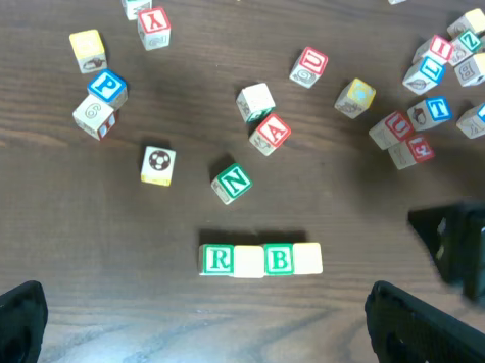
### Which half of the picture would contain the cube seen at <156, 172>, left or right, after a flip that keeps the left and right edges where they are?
left

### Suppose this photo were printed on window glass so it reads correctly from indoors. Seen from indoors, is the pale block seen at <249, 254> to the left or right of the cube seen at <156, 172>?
right

